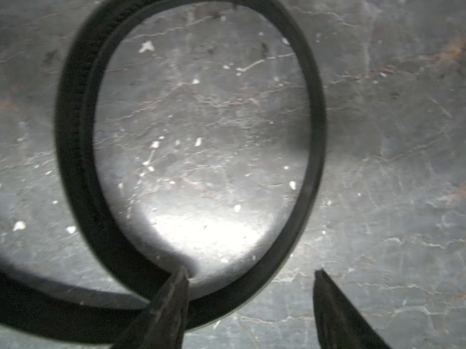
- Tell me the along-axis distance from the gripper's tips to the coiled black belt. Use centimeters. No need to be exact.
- 6 cm
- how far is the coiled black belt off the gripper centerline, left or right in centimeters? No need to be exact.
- 23 cm to the left
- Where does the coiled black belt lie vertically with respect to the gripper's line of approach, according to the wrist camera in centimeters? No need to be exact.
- 11 cm down
